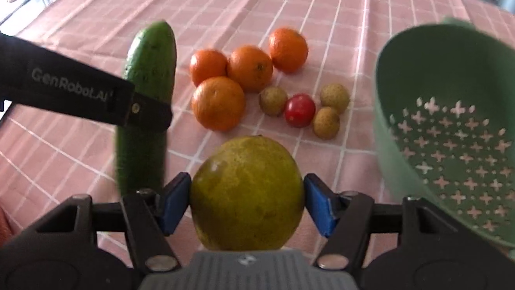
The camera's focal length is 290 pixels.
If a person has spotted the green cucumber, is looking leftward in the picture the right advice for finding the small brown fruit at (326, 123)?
no
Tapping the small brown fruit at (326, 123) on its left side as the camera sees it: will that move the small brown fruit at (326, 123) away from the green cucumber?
yes
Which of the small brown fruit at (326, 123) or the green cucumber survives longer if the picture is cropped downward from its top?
the small brown fruit
